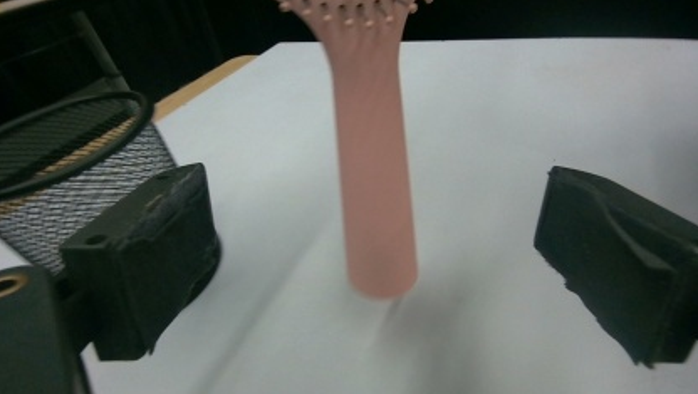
Measure the straight-line distance from pixel (163, 373) to the cup seen at (69, 185).
Answer: 9.7 centimetres.
Work out how far pixel (163, 373) is from the camera's viewpoint.
Answer: 17.3 centimetres.
What distance is there between pixel (661, 51) and pixel (185, 59)?
Answer: 182.6 centimetres.
